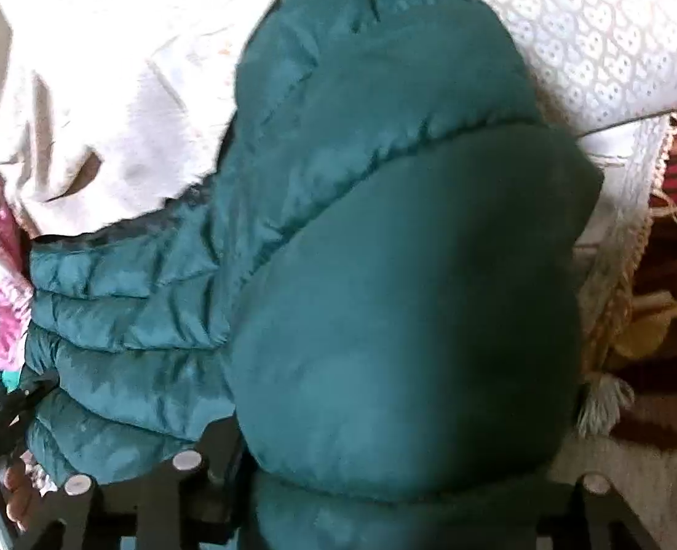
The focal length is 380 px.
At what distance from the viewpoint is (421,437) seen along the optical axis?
6.1 cm

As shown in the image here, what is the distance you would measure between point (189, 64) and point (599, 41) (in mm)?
264

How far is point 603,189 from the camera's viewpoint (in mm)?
145

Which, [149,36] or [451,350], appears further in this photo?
[149,36]

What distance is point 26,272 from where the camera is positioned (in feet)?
1.97

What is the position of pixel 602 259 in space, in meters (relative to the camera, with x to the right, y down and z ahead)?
(0.116, -0.008, 0.136)

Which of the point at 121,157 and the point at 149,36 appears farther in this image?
the point at 121,157

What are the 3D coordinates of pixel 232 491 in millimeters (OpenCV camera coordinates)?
(-24, 48, 72)

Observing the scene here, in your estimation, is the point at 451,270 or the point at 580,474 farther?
the point at 580,474

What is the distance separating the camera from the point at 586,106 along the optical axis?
0.455 feet

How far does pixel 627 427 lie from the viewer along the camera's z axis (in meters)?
0.12

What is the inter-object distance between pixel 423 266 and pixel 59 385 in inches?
15.18

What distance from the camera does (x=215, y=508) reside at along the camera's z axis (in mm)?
66

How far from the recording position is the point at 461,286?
67mm

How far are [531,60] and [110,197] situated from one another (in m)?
0.42

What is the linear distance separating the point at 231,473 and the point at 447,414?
5.1 cm

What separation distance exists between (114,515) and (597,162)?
22.5 cm

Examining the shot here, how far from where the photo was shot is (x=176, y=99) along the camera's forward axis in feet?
0.84

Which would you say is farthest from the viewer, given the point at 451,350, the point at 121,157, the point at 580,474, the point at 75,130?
the point at 75,130

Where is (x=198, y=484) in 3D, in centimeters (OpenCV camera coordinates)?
(-3.2, 4.7, 7.1)

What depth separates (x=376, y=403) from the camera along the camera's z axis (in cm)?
6.5

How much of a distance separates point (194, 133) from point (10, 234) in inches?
24.78

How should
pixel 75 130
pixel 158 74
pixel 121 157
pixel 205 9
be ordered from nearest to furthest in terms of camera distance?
1. pixel 205 9
2. pixel 158 74
3. pixel 121 157
4. pixel 75 130
